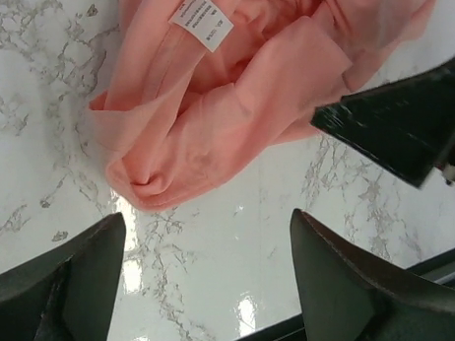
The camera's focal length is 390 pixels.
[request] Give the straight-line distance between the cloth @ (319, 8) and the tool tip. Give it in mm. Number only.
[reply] 214
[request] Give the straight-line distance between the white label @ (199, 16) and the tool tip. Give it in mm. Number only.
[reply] 148
